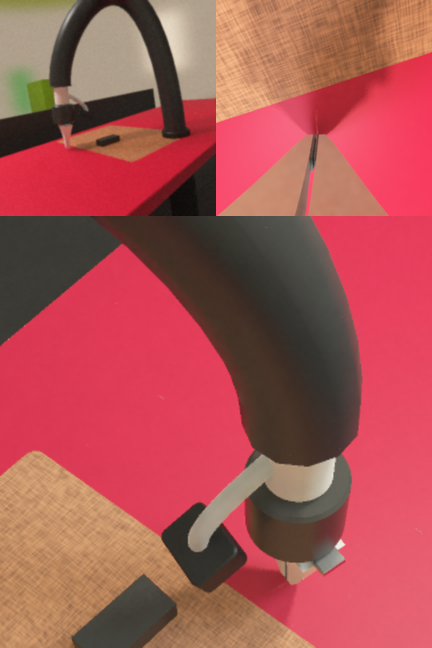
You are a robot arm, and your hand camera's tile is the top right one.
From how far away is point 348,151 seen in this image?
0.417ft

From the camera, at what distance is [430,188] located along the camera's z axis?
14.4 cm

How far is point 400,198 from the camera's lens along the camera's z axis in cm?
15.2

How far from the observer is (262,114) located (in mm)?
115

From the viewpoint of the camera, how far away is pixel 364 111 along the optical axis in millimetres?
110

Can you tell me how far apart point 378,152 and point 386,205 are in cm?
7.7

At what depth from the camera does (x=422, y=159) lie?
0.13 metres

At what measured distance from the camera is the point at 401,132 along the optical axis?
0.12m

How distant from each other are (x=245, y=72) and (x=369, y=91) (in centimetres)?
8.7

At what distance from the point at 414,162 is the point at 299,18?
14.8 centimetres

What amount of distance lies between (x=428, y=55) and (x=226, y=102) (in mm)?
144

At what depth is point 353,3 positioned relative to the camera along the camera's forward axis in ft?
0.27

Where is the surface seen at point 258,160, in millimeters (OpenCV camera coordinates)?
(-60, 49, 135)

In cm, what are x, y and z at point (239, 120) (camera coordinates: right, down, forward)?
(-6.7, 1.0, 11.8)

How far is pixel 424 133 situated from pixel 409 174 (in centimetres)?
4.6

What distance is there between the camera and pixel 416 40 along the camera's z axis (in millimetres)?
88

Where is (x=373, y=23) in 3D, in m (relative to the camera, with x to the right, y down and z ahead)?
(0.029, -0.050, 0.085)
